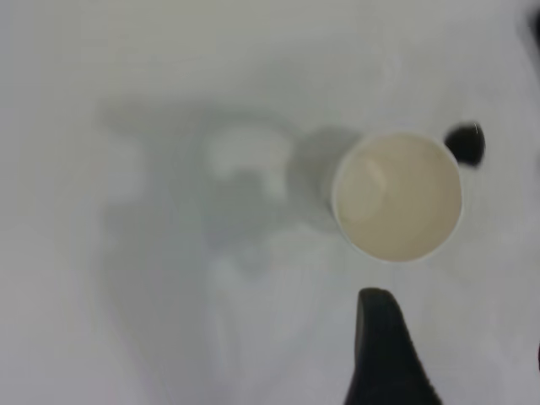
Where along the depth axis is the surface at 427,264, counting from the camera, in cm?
Around 49.2 cm.

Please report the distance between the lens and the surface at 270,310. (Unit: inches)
Estimated at 18.9 in.

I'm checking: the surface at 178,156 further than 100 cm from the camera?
No.

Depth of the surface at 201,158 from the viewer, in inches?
The surface at 201,158 sits about 18.0 in away.

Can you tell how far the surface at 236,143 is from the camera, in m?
Roughly 0.459 m.

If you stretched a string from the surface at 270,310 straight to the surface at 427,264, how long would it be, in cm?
~15.5 cm

